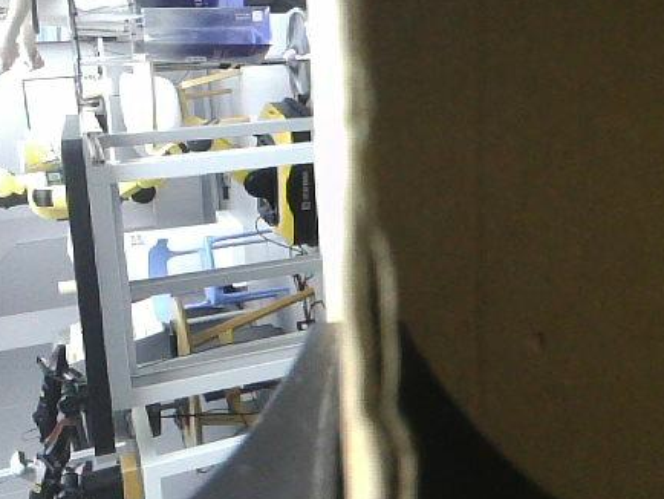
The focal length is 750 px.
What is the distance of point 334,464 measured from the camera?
0.081 meters

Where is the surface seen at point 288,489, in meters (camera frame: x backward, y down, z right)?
(-0.075, 0.023, -0.004)

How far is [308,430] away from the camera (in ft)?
0.283

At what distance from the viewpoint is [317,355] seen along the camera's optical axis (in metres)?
0.103

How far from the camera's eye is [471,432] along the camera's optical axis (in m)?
0.085

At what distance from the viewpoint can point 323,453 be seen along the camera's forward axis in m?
0.082

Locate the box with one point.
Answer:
(602,152)

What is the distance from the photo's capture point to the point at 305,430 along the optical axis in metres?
0.086

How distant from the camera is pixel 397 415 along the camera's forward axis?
0.292ft

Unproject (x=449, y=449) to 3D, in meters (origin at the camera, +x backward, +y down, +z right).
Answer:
(-0.081, 0.021, 0.012)

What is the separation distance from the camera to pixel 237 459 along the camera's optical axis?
0.268 ft

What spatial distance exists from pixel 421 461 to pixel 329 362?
0.025 m
